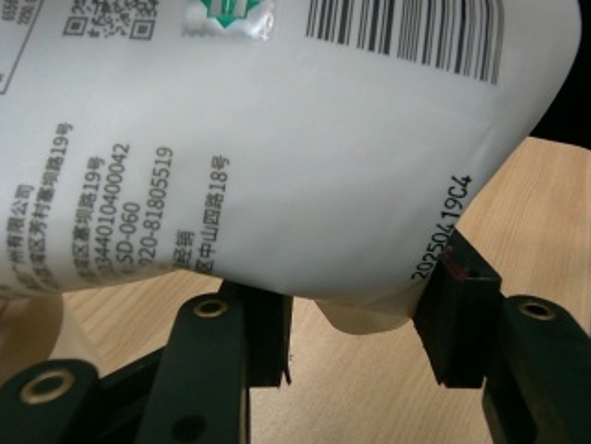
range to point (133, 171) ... 0.061 meters
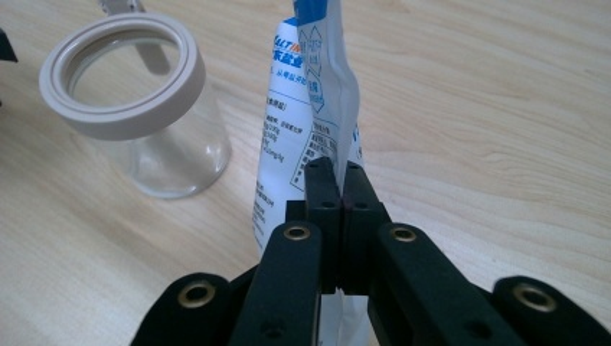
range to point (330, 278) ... 0.082 meters
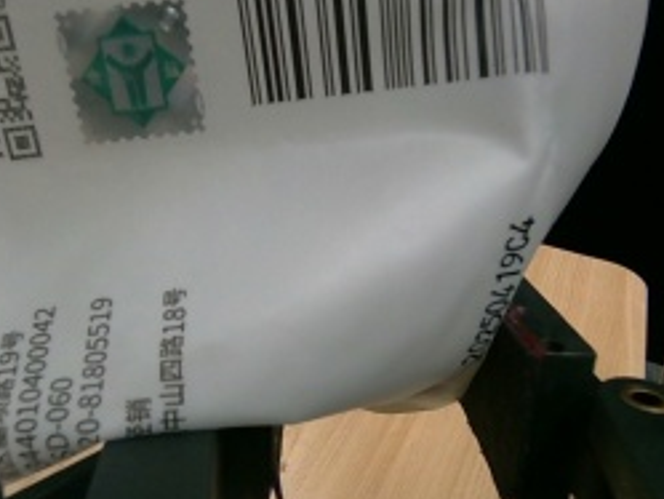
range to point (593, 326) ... 0.319 meters
